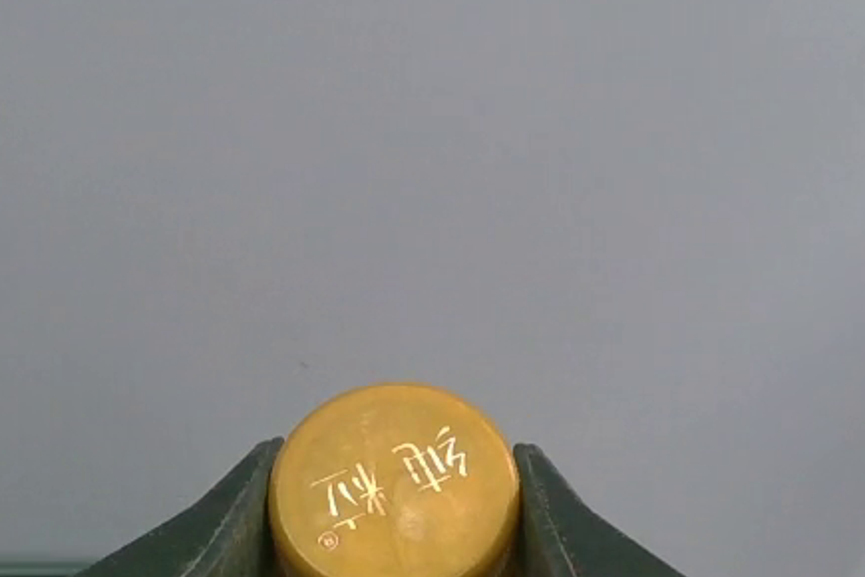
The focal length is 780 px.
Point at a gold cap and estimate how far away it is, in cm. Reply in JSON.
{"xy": [394, 494], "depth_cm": 11.8}
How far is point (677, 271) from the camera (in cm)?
55.5
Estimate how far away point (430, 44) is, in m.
0.429
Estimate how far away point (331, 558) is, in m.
0.112
